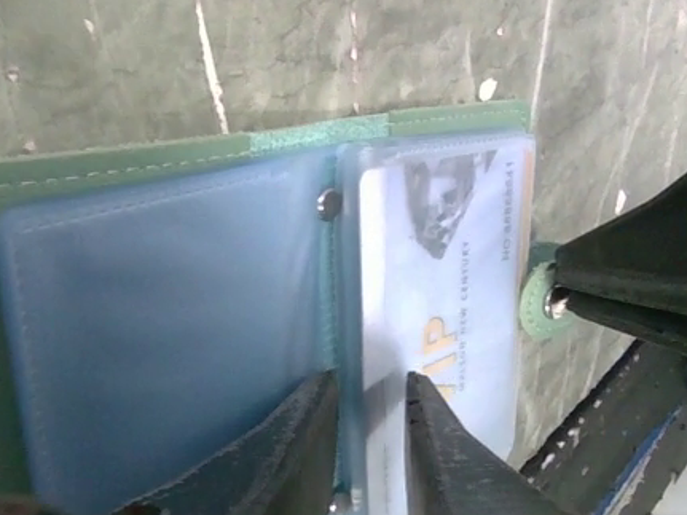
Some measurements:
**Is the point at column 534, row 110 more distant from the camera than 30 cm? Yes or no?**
No

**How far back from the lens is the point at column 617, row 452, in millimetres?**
~309 mm

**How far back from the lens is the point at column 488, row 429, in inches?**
~7 in

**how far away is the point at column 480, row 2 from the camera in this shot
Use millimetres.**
~174 mm

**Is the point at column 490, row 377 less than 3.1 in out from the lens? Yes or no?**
No

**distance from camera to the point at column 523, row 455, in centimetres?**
~24 cm

